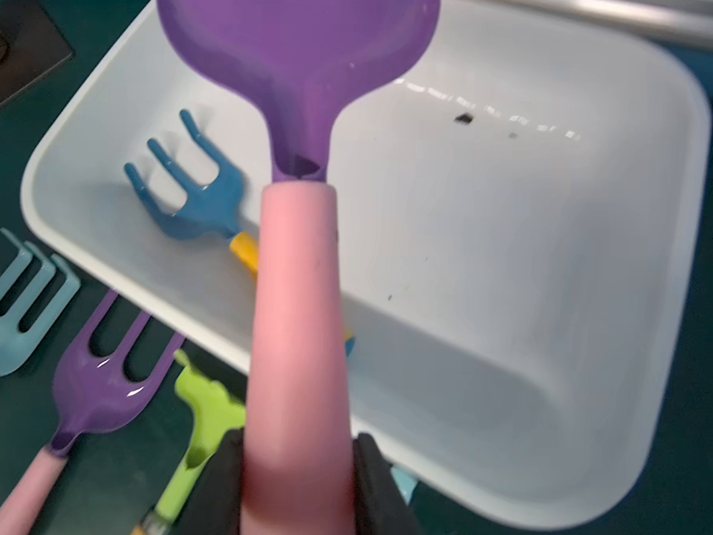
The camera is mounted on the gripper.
the depth at the purple hand rake at pixel [297, 46]? Answer in cm. Tell me briefly. -> 10.3cm.
Straight-line distance, the yellow handle at pixel [245, 250] to the purple hand rake at pixel [297, 46]? Answer in cm. Tell me briefly. -> About 17.6cm apart.
which is nearer, point [571, 506] or the yellow handle at pixel [245, 250]
Tell me briefly. -> Point [571, 506] is nearer.
Please tell me the depth of point [61, 359] as seen from the camera. Answer in cm. Tell me briefly. -> 24.9cm from the camera.
Point [600, 102] is how far from the camera? Answer in cm. Tell me briefly. -> It's 27.8cm away.
How far back from the lens is point [697, 369]? Answer in cm. Tell me briefly. -> I'd estimate 27.3cm.
Work out how far point [639, 167] is from the camera's viewpoint. Answer in cm. Tell me briefly. -> About 25.5cm from the camera.
